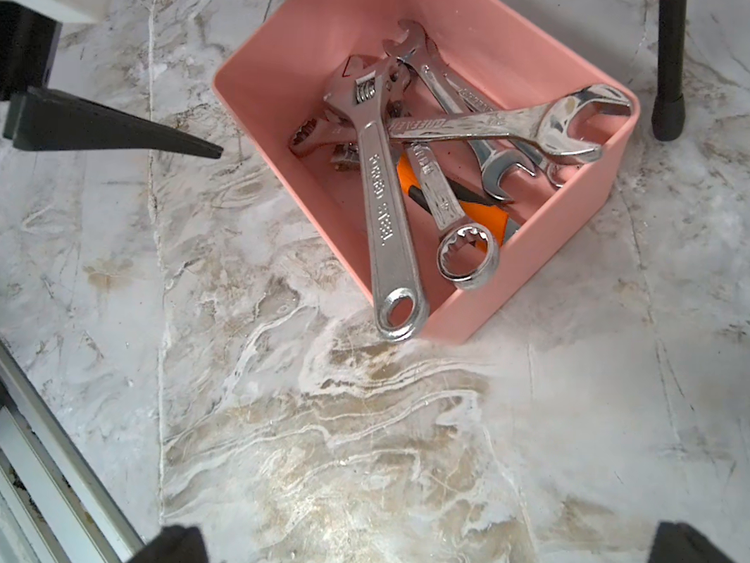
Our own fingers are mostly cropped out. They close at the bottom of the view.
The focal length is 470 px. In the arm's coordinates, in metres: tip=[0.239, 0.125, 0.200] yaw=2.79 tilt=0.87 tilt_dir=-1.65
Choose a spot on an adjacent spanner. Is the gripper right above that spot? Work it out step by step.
Adjacent spanner: pixel (415, 53)
Going straight down, the gripper lands at: (537, 500)
Offset right in the picture ~ -0.067 m
Offset up in the picture ~ 0.287 m
Picture right, in the arm's axes = (cos(yaw), sin(yaw)) = (cos(2.79), sin(2.79)) = (-0.939, 0.344)
Picture up, in the arm's axes = (-sin(yaw), cos(yaw)) = (-0.344, -0.939)
Move = offset right * picture right + offset up * picture up = -0.067 * (-0.939, 0.344) + 0.287 * (-0.344, -0.939) = (-0.036, -0.293) m
Target = tip + move = (0.239, 0.125) + (-0.036, -0.293) = (0.203, -0.168) m
Distance to move = sqrt((-0.036)**2 + (-0.293)**2) = 0.295 m
Lined up (within 0.02 m)? 0.295 >= 0.02, so no
